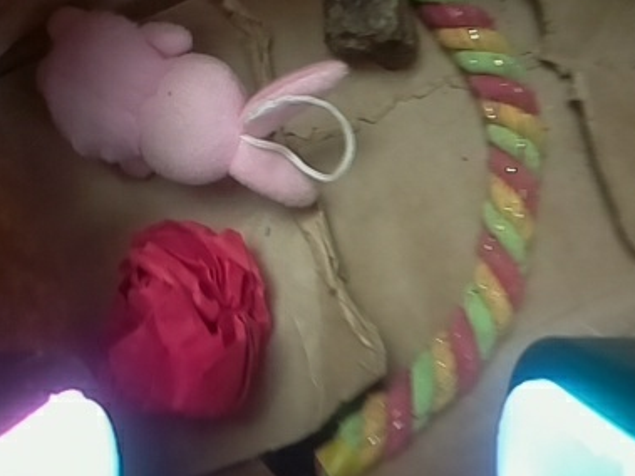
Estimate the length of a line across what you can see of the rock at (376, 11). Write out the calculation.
True size ≈ 2.8 cm
Edges: (324, 11), (409, 11)
Apparent size = 409 - 324 = 85 px
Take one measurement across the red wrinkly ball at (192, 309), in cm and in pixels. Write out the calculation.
True size ≈ 5.9 cm
Edges: (169, 414), (210, 228)
Apparent size = √((210 - 169)² + (414 - 228)²) = 190 px
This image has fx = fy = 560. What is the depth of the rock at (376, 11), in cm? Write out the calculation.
Distance = focal length × true size / apparent size = 560 × 2.8 / 85 = 18.4 cm
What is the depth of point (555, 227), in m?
0.202
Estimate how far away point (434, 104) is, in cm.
20.5
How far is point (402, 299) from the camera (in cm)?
19.8
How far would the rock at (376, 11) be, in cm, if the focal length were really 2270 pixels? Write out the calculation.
Distance = focal length × true size / apparent size = 2270 × 2.8 / 85 = 74.8 cm
